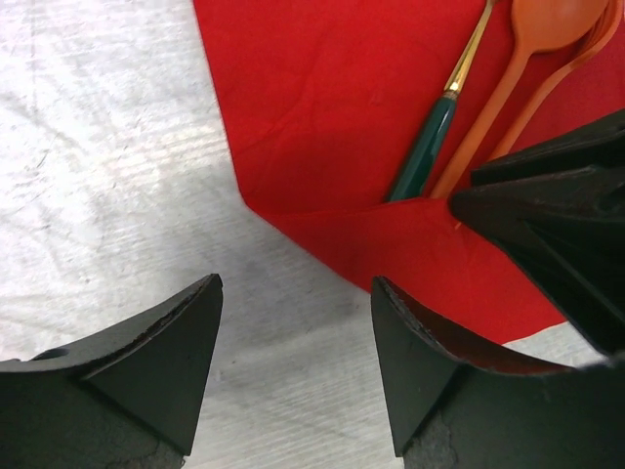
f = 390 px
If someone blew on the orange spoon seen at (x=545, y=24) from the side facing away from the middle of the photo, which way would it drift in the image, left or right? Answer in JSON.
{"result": "left"}
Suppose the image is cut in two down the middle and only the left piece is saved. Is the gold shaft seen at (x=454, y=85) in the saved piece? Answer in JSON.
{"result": "no"}
